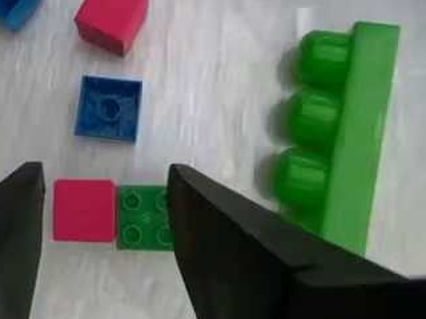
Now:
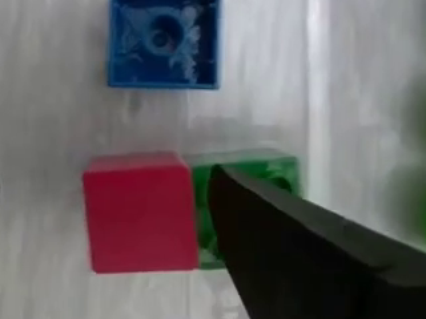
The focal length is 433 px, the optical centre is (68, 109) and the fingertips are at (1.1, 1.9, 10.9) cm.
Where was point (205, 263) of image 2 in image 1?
[121, 246]
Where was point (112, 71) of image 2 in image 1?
[77, 127]
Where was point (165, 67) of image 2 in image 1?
[109, 128]
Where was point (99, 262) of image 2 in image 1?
[57, 234]
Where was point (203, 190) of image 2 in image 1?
[122, 201]
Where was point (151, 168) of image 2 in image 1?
[91, 180]
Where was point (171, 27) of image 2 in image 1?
[113, 105]
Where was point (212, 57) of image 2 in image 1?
[135, 125]
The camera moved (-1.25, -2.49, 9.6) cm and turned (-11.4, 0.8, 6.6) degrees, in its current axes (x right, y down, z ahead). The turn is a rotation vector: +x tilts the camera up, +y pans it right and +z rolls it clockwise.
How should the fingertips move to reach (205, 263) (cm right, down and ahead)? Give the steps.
Match in image 1: (121, 246)
Lens distortion: small
Corrected for the turn = (121, 246) rotated by (11.4, -0.8, -6.6) degrees = (123, 149)
Disparity in y = 149 - 263 = -114 px
Pixels from centre = 149 - 109 = 40 px
Depth = (focal length * move down - pixels from centre * move ahead) / disparity = (433 * (-2.49) - 40 * 9.6) / (-114) = (-1078.17 - 384) / (-114) = -1462.17 / (-114) = 12.8 cm
Right of the camera = (x - centre x) * depth / focal length = (205 - 68) * 12.8 / 433 = 4.0 cm
Down from the camera = (y - centre y) * depth / focal length = (263 - 109) * 12.8 / 433 = 4.6 cm
Offset = (right, down, depth) - fingertips = (4.0, 4.6, 12.8) - (1.1, 1.9, 10.9) = (2.9, 2.7, 1.9) cm
Would closing now pinch that exact spot? no
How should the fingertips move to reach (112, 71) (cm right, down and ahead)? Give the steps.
Match in image 1: (77, 127)
Lens distortion: small
Corrected for the turn = (77, 127) rotated by (11.4, -0.8, -6.6) degrees = (68, 40)
Disparity in x = 68 - 112 = -44 px
Pixels from centre = 68 - 68 = 0 px
Depth = (focal length * move right - pixels from centre * move ahead) / disparity = (433 * (-1.25) - 0 * 9.6) / (-44) = (-541.25 - 0) / (-44) = -541.25 / (-44) = 12.3 cm
Right of the camera = (x - centre x) * depth / focal length = (112 - 68) * 12.3 / 433 = 1.2 cm
Down from the camera = (y - centre y) * depth / focal length = (71 - 109) * 12.3 / 433 = -1.1 cm
Offset = (right, down, depth) - fingertips = (1.2, -1.1, 12.3) - (1.1, 1.9, 10.9) = (0.1, -3.0, 1.4) cm
Would closing now pinch that exact spot? no
